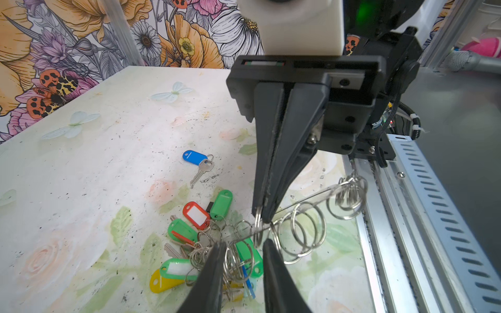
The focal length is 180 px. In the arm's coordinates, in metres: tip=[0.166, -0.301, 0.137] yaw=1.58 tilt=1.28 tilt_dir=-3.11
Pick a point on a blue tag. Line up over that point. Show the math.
Blue tag: at (195, 157)
Where the gripper would land: (252, 299)
Offset right in the image ≈ -0.095 m
Offset up in the image ≈ 0.191 m
Image right, in the arm's axes = (cos(yaw), sin(yaw)) = (cos(1.58), sin(1.58)) = (-0.009, 1.000)
Image up, in the arm's axes = (-sin(yaw), cos(yaw)) = (-1.000, -0.009)
Move = offset right × image right + offset up × image up = -0.095 × (-0.009, 1.000) + 0.191 × (-1.000, -0.009) = (-0.190, -0.097) m
Goal = tip + move = (0.166, -0.301) + (-0.190, -0.097) = (-0.024, -0.398) m
Length of the move = √((-0.190)² + (-0.097)²) = 0.213 m
Lined up already (within 0.02 m)? 0.213 ≥ 0.02, so no
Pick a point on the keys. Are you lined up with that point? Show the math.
Keys: at (179, 231)
Where the gripper would land: (252, 299)
Offset right in the image ≈ -0.088 m
Offset up in the image ≈ 0.063 m
Image right, in the arm's axes = (cos(yaw), sin(yaw)) = (cos(1.58), sin(1.58)) = (-0.009, 1.000)
Image up, in the arm's axes = (-sin(yaw), cos(yaw)) = (-1.000, -0.009)
Move = offset right × image right + offset up × image up = -0.088 × (-0.009, 1.000) + 0.063 × (-1.000, -0.009) = (-0.062, -0.089) m
Goal = tip + move = (0.166, -0.301) + (-0.062, -0.089) = (0.104, -0.390) m
Length of the move = √((-0.062)² + (-0.089)²) = 0.108 m
Lined up (within 0.02 m)? 0.108 ≥ 0.02, so no
